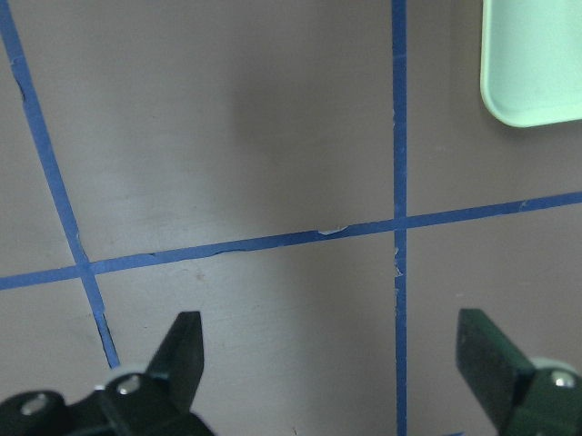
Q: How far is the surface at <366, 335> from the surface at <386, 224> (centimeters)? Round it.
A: 10
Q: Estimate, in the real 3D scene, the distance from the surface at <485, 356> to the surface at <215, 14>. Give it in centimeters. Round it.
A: 24
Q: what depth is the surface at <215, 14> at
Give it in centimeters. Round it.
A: 26
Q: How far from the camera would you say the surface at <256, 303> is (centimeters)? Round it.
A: 34
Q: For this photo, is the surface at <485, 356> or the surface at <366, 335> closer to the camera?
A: surface at <485, 356>
